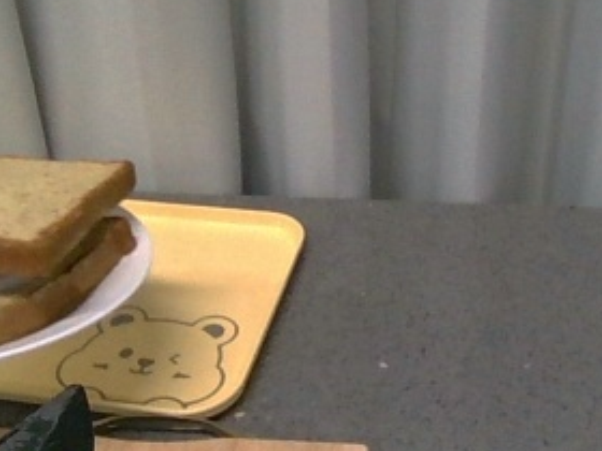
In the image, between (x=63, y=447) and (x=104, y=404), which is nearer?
(x=63, y=447)

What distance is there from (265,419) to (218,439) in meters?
0.040

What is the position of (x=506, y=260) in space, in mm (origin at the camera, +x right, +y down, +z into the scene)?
(156, 27, 641)

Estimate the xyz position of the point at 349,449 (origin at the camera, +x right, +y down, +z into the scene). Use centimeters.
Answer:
(2.6, 11.9, 45.3)

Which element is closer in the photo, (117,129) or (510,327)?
(510,327)

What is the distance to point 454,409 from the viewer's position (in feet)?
1.634

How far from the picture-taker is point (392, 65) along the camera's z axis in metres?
0.700

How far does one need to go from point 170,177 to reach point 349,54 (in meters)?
0.183

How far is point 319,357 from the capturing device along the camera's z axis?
546 millimetres

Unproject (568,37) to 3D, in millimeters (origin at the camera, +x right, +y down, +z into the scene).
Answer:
(215, -151, 674)

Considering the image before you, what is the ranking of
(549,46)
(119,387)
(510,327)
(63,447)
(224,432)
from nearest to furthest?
(63,447)
(224,432)
(119,387)
(510,327)
(549,46)

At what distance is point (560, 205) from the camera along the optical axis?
29.22 inches

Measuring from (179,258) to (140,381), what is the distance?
0.145 m

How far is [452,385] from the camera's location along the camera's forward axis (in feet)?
1.696

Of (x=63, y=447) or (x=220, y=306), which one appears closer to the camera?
(x=63, y=447)

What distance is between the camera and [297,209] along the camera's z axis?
726 mm

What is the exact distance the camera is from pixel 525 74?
685 mm

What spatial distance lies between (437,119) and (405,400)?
281mm

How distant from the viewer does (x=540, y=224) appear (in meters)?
0.685

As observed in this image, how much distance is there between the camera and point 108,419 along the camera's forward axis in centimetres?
49.4

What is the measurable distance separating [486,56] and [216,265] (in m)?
0.261

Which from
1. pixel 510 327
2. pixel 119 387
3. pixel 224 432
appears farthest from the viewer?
pixel 510 327

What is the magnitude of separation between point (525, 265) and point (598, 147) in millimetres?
138
